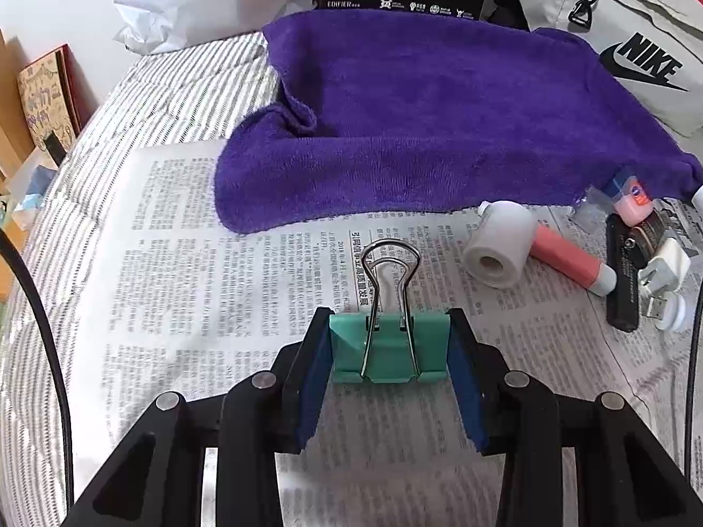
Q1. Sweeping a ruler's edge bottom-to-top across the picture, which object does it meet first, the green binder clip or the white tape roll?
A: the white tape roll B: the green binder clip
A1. B

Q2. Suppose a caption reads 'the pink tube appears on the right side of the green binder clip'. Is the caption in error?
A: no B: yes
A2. A

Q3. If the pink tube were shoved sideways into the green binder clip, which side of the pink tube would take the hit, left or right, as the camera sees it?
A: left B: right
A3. A

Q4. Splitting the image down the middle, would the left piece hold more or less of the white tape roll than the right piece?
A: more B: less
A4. B

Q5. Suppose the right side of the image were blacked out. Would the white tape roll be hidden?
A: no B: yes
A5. B

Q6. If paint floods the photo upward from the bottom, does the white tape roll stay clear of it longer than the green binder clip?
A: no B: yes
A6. B

